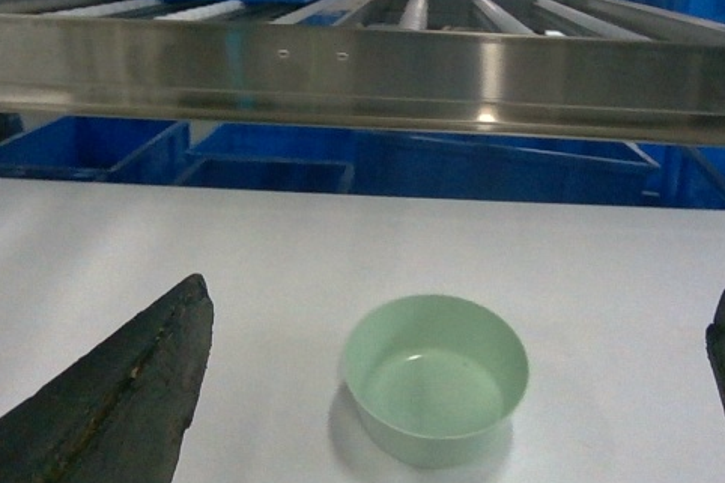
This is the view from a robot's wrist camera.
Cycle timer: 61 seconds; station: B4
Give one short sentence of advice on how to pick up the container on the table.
Grip it gently by opposite sides or by the rim, and keep it level as you lift.
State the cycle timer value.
61 seconds
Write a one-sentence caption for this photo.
An empty pale green bowl sits on a white table between dark gripper fingers, with a metal rack and blue bins behind it.
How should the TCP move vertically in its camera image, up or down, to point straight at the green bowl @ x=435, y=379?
down
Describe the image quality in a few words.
Slightly soft and grainy
